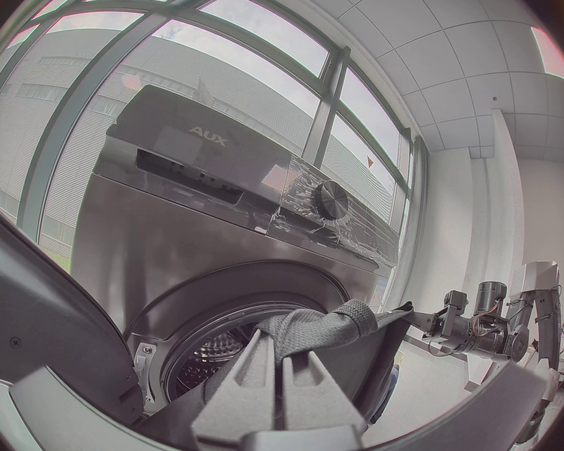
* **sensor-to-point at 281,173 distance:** 21.2 cm
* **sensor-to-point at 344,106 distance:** 128.0 cm
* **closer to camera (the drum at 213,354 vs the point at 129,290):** the point at 129,290
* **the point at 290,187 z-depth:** 21.7 cm
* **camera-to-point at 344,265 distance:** 28.6 cm
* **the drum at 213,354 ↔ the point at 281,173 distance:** 59.5 cm
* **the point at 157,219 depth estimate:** 14.8 cm
